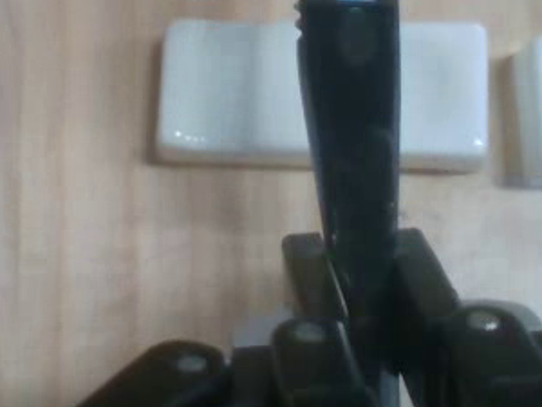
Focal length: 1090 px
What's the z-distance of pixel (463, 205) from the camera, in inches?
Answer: Approx. 10.8 in.
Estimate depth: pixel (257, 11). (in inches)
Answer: Approx. 11.0 in.
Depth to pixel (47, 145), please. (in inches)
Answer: Approx. 10.8 in.
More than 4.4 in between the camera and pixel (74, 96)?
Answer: Yes.
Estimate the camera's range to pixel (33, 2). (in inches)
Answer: Approx. 11.0 in.
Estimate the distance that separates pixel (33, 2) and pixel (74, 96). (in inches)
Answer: Approx. 1.1 in.
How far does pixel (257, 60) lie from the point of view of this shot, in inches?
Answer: Approx. 10.4 in.
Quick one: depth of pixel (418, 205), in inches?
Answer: Approx. 10.8 in.
